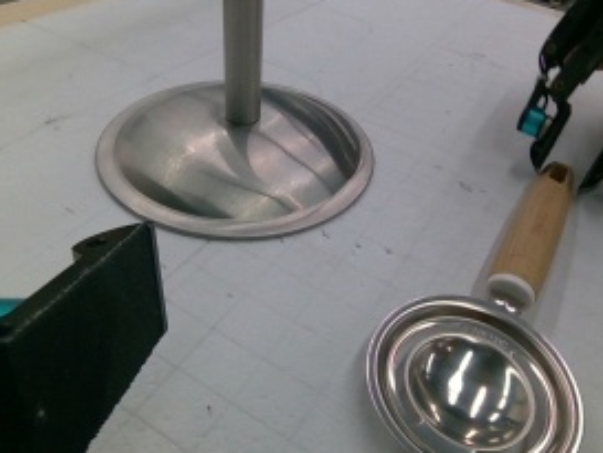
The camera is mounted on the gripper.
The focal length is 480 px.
(1) Which is the more distant of the spot at pixel x=381, y=228 and the spot at pixel x=7, y=286? Answer in a sentence.
Solution: In this photo, of the spot at pixel x=381, y=228 and the spot at pixel x=7, y=286, the more distant one is the spot at pixel x=381, y=228.
